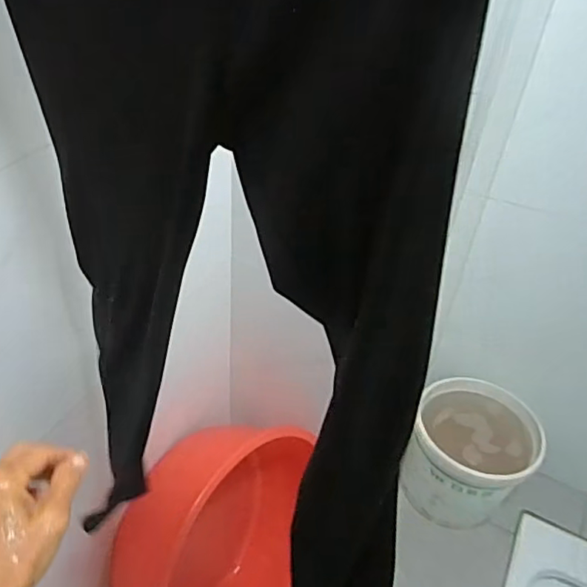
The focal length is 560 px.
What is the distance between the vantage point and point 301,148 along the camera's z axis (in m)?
0.347

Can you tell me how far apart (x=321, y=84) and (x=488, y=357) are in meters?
1.710

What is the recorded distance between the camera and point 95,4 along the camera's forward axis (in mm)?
382

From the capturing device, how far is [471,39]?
0.281 m

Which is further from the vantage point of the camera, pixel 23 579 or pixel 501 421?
pixel 501 421

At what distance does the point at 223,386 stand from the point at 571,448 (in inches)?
40.96

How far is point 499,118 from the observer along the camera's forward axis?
1.253 meters

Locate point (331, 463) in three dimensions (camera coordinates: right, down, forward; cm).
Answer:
(2.6, 12.8, 43.6)

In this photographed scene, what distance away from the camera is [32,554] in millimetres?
352

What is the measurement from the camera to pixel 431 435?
5.039 ft

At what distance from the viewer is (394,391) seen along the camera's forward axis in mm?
395

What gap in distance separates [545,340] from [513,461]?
437 millimetres

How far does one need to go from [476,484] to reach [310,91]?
1.328 m

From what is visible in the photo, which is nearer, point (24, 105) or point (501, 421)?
point (24, 105)

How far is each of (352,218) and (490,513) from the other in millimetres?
1516

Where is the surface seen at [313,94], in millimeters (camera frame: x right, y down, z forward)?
(9, -112, 322)

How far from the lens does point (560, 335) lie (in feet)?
5.600

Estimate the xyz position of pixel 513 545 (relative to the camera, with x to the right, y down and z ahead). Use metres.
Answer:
(0.577, 0.681, 1.643)

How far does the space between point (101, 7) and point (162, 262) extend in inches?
8.12

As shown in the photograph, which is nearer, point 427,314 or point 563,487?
point 427,314

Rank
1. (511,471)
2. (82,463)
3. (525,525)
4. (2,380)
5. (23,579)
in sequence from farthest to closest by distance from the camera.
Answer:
(525,525), (511,471), (2,380), (82,463), (23,579)

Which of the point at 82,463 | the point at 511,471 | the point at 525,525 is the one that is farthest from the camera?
the point at 525,525

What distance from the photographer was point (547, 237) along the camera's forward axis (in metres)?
1.672
